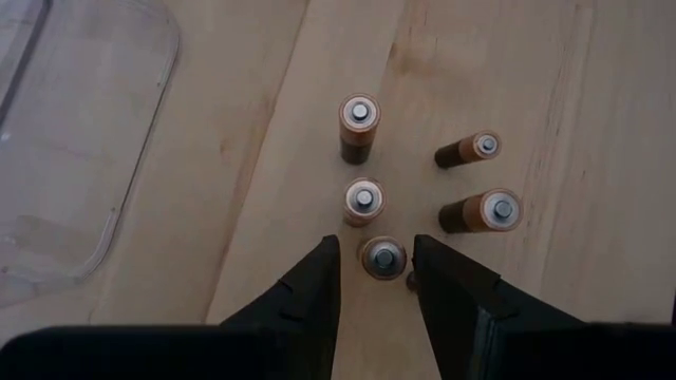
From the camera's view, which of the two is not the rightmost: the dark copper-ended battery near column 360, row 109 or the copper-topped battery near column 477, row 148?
The dark copper-ended battery
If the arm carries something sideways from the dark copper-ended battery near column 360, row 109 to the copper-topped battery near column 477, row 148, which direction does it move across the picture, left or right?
Right
